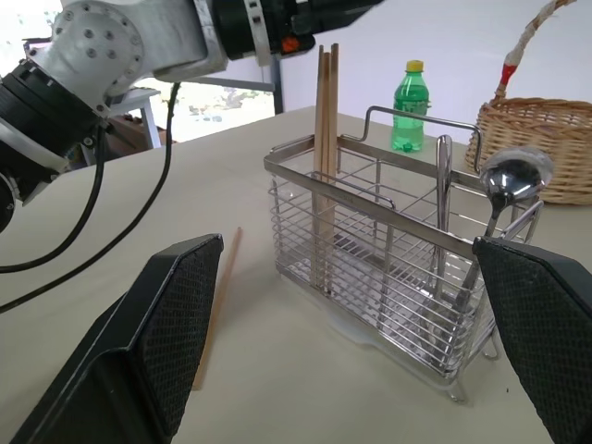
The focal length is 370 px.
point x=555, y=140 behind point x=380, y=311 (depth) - 15.7 cm
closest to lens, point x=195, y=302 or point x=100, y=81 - point x=195, y=302
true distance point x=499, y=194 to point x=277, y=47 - 18.4 cm
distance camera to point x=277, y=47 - 26.0 cm
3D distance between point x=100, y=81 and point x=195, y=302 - 21.9 cm
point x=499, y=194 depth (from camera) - 24.3 cm
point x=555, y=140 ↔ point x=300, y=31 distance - 39.2 cm
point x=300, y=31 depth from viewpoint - 25.3 cm
